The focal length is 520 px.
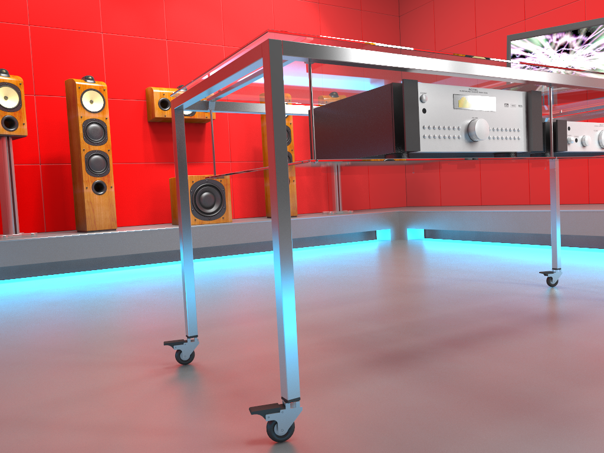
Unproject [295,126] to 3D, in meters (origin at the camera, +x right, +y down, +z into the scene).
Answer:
(-0.06, -0.94, 4.90)

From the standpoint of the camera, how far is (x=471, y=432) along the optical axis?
89 cm

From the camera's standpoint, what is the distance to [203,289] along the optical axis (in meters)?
2.50

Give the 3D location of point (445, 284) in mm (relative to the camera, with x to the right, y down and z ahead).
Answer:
(631, 254, 2306)

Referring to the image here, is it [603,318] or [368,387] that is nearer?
[368,387]

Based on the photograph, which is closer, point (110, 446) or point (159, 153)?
point (110, 446)

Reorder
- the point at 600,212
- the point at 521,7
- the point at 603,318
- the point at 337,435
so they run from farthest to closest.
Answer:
1. the point at 521,7
2. the point at 600,212
3. the point at 603,318
4. the point at 337,435

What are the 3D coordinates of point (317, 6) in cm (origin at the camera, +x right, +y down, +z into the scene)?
(15, -210, 499)

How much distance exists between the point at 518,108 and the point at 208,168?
3.51 m

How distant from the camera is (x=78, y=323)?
6.22 feet

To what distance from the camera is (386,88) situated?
1.08 metres

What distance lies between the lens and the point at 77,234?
3.33 metres

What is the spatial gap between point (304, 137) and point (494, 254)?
232 cm

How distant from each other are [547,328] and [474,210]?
2398mm

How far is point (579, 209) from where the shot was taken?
10.7 feet

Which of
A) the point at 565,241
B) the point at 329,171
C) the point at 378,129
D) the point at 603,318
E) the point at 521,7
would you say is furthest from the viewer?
the point at 521,7

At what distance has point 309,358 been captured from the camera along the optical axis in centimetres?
134

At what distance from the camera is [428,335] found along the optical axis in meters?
1.50

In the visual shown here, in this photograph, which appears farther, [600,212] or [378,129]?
[600,212]

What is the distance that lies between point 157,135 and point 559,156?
338 centimetres

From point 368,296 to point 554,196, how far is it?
843mm

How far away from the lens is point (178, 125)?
1.31m

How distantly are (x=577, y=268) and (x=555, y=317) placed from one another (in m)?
1.05
